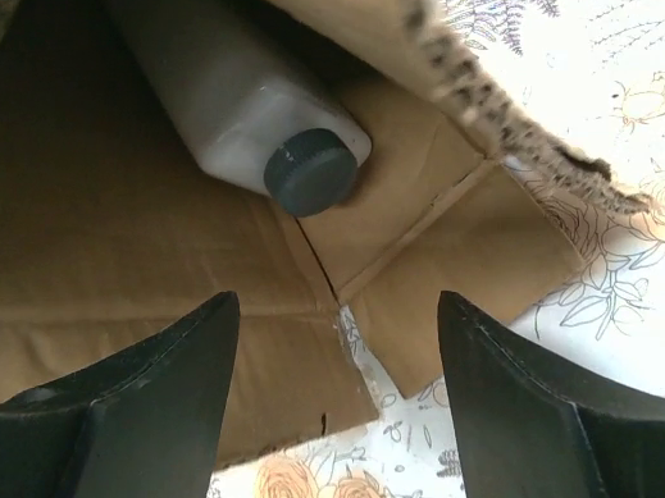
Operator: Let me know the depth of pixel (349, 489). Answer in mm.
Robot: 220 mm.
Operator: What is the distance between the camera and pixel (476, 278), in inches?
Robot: Estimated at 8 in.
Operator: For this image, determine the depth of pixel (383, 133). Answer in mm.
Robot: About 227 mm from the camera.
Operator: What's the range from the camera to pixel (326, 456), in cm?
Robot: 23 cm from the camera.
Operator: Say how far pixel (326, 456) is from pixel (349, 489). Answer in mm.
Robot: That's roughly 17 mm.
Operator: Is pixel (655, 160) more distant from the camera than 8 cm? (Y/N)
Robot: Y
